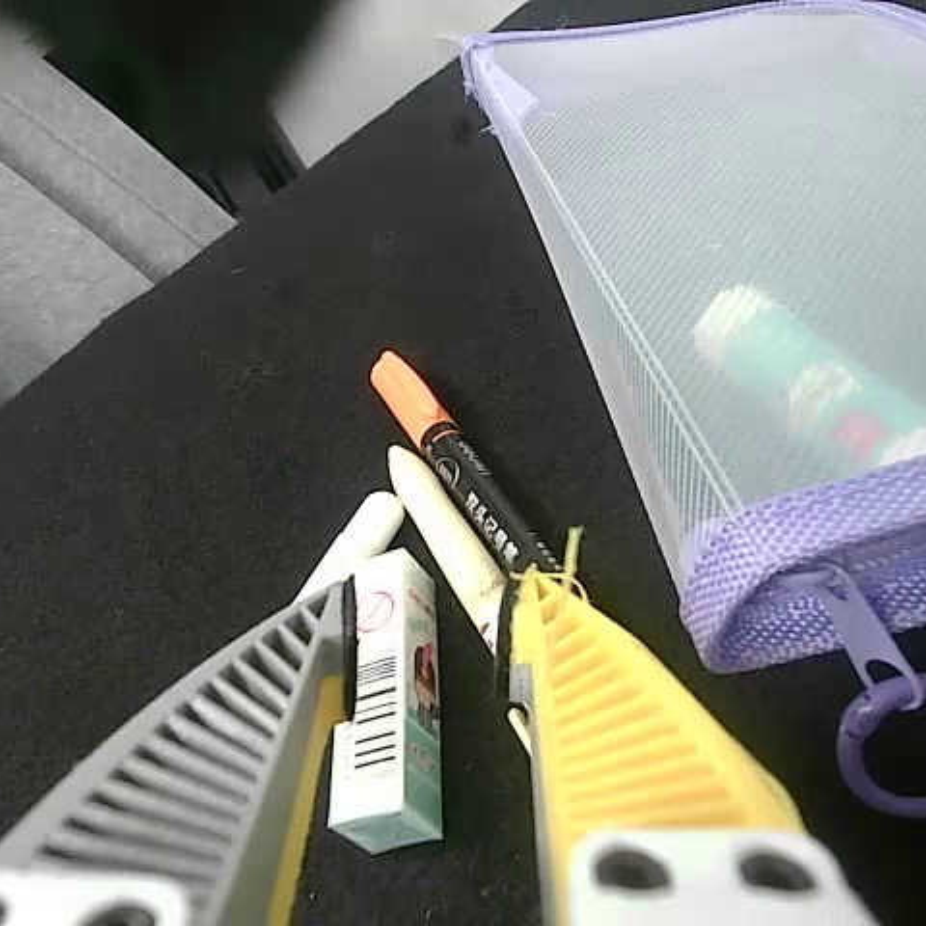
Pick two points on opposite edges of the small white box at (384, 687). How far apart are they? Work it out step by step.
True size: about 6.2 cm
Endpoints: (384, 554), (384, 851)
Size in the image = 851 - 554 = 297 px
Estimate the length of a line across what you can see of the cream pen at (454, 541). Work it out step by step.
True size: about 1.1 cm
Endpoints: (432, 556), (473, 530)
Size in the image = sqrt((473 - 432)^2 + (556 - 530)^2) = 49 px
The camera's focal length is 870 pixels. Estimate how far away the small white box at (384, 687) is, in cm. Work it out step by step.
Depth = focal length * true size / size in the image = 870 * 6.2 / 297 = 18.2 cm
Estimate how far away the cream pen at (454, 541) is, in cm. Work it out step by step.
Depth = focal length * true size / size in the image = 870 * 1.1 / 49 = 19.5 cm
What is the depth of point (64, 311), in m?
0.526
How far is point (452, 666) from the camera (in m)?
0.190
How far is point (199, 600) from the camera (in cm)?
24.8
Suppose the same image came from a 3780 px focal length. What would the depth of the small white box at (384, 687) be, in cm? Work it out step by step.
Depth = focal length * true size / size in the image = 3780 * 6.2 / 297 = 78.9 cm
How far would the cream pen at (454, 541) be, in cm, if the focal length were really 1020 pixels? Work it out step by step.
Depth = focal length * true size / size in the image = 1020 * 1.1 / 49 = 22.9 cm
